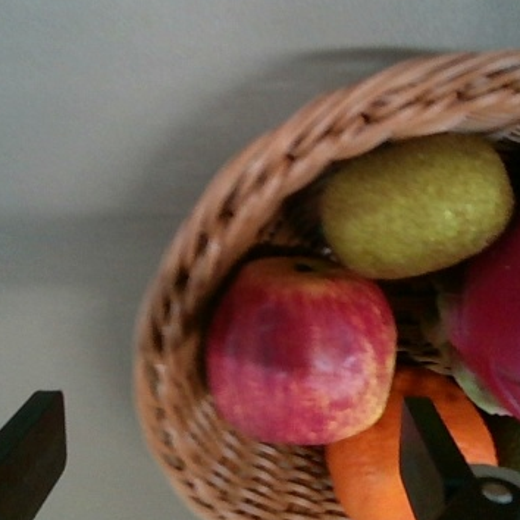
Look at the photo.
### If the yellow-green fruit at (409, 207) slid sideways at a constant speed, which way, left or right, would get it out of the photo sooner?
right

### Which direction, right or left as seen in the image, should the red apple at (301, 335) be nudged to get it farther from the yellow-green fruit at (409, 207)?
left

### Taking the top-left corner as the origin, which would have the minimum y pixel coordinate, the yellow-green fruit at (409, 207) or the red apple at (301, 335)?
the yellow-green fruit

